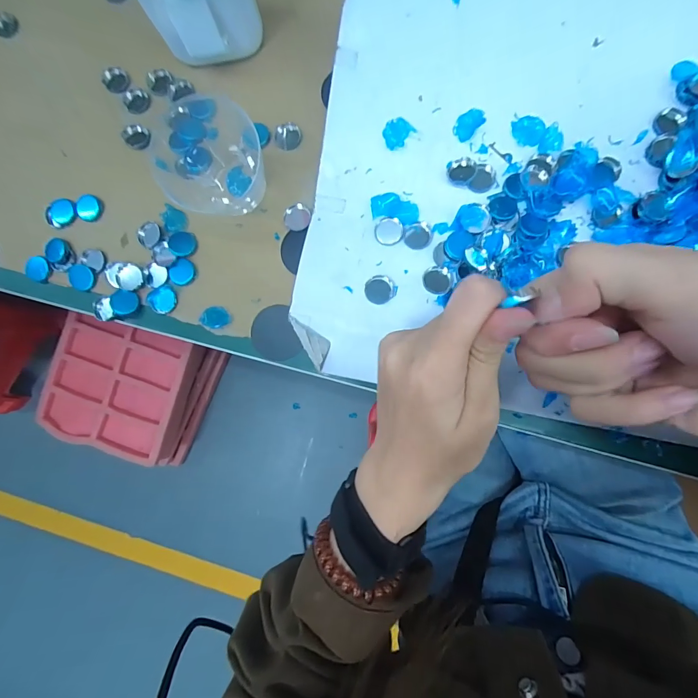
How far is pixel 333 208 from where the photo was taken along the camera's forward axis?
253 millimetres

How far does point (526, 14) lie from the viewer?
237 mm

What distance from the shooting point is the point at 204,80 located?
0.270 meters

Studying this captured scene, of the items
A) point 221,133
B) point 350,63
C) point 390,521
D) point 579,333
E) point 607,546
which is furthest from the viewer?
point 607,546

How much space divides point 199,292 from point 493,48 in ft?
0.834

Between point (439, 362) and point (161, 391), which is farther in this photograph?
point (161, 391)

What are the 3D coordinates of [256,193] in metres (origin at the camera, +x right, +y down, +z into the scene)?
(-0.065, -0.109, 0.258)

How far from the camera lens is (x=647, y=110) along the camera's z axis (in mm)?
238

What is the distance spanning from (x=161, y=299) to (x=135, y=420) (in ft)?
2.354

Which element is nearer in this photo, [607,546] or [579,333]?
[579,333]

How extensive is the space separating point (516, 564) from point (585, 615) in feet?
0.190

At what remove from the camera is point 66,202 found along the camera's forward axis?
26.7 cm

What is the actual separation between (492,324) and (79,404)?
984 mm

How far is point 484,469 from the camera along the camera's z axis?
0.409m

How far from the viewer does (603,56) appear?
0.242 meters

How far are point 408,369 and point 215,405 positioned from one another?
95.2 centimetres

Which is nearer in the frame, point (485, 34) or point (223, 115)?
point (485, 34)

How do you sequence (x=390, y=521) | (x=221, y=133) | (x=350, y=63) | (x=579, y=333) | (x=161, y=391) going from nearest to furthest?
(x=579, y=333) → (x=390, y=521) → (x=350, y=63) → (x=221, y=133) → (x=161, y=391)

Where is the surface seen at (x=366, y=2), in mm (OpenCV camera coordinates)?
(11, -213, 226)

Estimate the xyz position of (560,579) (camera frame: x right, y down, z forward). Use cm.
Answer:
(17.5, 19.0, 30.4)

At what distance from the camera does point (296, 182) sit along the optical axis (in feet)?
0.851

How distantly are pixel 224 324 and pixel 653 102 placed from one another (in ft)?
1.037

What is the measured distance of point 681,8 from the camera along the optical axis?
235 millimetres
